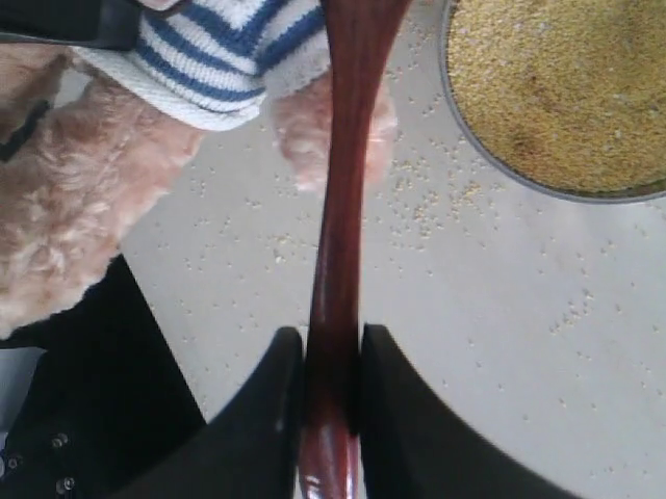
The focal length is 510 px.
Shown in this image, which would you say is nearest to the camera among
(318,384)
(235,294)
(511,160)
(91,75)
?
(318,384)

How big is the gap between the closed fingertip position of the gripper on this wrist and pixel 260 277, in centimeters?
21.2

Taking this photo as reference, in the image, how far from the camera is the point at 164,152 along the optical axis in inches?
8.64

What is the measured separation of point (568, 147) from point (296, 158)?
0.422ft

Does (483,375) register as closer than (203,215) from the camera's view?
Yes

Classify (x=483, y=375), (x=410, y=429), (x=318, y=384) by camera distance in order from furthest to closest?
(x=483, y=375), (x=318, y=384), (x=410, y=429)

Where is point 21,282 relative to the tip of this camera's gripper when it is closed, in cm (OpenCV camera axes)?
(-11.1, -1.2, 6.7)

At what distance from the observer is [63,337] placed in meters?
0.374

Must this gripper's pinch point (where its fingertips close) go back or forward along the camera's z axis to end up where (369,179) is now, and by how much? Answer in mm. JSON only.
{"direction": "forward", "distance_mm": 72}

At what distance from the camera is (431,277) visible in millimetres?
301

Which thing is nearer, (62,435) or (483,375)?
(483,375)

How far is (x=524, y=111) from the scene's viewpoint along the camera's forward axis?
238mm

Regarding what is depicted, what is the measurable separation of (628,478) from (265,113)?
0.293 metres

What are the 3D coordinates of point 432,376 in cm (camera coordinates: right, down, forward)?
(6.0, 8.9, 30.6)

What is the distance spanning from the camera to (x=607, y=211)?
27.5 centimetres

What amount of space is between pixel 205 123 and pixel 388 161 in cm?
8.2

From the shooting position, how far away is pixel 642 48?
0.235 m

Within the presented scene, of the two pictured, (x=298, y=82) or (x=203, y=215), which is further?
(x=203, y=215)

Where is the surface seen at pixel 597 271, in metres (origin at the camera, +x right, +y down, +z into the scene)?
(0.144, 0.024, 0.279)

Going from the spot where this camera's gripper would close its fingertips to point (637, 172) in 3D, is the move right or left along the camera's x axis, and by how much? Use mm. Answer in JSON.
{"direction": "right", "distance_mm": 136}

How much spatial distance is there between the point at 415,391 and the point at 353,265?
0.029m

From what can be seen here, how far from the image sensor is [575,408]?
0.943 feet

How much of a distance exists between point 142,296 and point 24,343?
10.3 centimetres

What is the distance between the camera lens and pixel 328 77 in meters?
0.190

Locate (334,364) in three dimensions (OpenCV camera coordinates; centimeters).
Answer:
(0.1, 2.8, 10.4)

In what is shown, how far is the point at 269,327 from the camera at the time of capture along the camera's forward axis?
0.329 meters

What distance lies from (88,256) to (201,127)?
0.070 m
